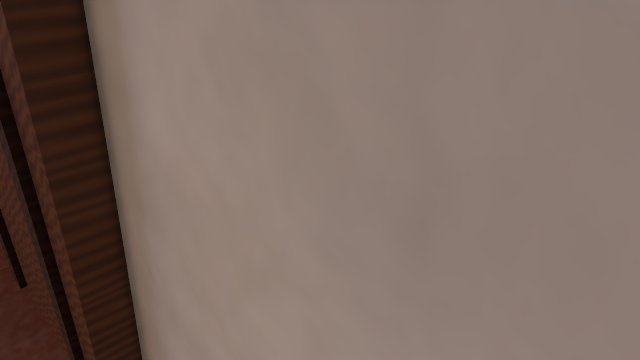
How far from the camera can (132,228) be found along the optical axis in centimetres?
136.1

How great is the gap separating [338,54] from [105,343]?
1469 millimetres

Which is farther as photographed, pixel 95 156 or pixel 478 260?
pixel 95 156

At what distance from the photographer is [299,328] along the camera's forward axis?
2.859ft

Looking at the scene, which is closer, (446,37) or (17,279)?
(446,37)

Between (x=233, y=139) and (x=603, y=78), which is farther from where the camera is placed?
(x=233, y=139)

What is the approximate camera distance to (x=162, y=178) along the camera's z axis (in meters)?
1.078

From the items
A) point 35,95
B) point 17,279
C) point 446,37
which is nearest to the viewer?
point 446,37

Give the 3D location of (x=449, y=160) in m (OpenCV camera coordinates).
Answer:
(0.130, -0.020, 0.508)

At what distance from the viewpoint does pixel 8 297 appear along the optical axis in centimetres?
252.2

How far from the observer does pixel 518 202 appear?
46.8 cm

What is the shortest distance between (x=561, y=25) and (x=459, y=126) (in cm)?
13.0

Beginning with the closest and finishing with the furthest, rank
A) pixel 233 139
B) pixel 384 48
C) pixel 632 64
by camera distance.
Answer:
pixel 632 64 → pixel 384 48 → pixel 233 139

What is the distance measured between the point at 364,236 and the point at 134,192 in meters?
0.783

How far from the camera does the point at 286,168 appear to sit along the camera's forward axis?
724 millimetres

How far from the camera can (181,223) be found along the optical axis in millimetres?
1092

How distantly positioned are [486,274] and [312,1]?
35.1 centimetres

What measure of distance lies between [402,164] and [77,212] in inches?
41.09

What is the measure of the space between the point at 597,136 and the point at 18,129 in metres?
1.275

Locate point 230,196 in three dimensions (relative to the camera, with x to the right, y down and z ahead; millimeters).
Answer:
(-155, 29, 881)

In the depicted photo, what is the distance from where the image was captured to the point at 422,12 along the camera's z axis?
18.48 inches

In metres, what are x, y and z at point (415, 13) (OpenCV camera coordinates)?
(0.089, -0.156, 0.475)

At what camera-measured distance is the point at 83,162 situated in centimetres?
124.5
